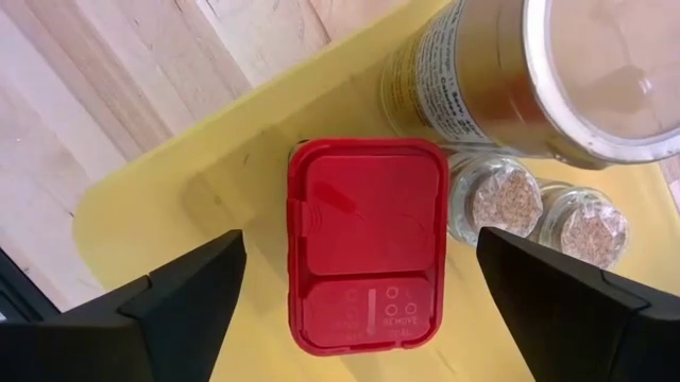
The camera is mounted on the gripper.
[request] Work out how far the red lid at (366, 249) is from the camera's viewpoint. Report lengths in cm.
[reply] 9.9cm
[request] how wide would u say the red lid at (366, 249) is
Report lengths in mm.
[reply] 46mm
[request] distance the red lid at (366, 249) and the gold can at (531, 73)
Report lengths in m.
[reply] 0.059m
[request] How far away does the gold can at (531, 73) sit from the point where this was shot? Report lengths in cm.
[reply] 6.8cm
